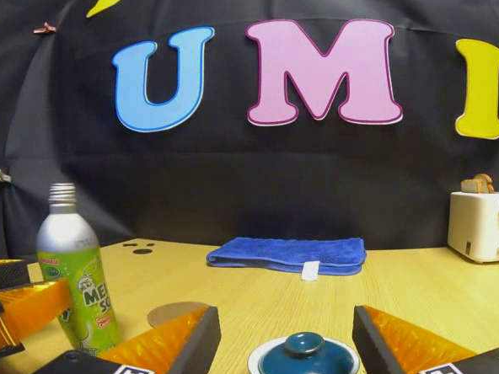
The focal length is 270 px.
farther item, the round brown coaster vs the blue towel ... blue towel
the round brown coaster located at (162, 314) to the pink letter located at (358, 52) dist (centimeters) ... 72.6
